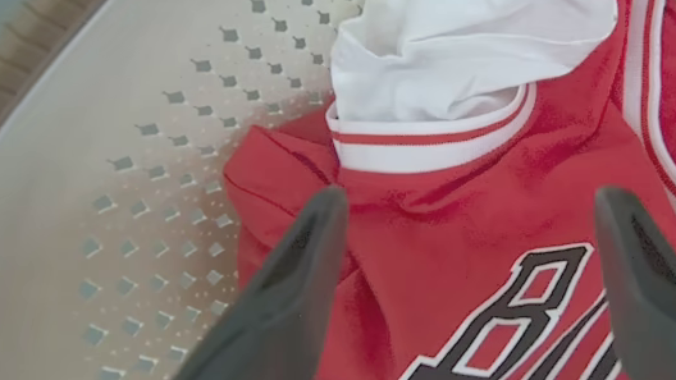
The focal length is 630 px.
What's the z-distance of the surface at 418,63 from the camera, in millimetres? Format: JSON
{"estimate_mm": 211}

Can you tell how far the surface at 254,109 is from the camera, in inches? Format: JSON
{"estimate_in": 8.9}

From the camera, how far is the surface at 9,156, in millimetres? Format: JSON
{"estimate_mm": 162}

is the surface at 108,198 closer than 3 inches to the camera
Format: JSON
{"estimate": false}

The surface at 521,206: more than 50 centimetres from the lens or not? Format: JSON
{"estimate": false}

